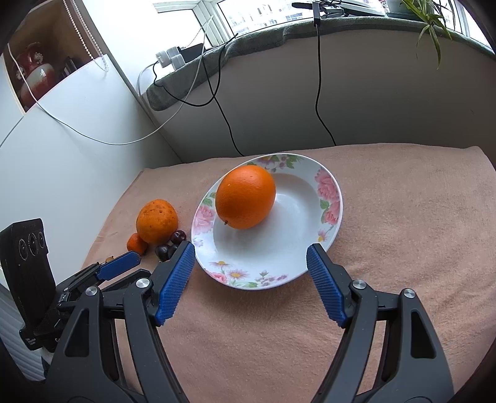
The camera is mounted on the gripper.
The true width of the smooth orange is 62 millimetres.
The flowered white plate is at a depth of 184 millimetres.
The camera's distance to the smooth orange comes out to 192 millimetres.
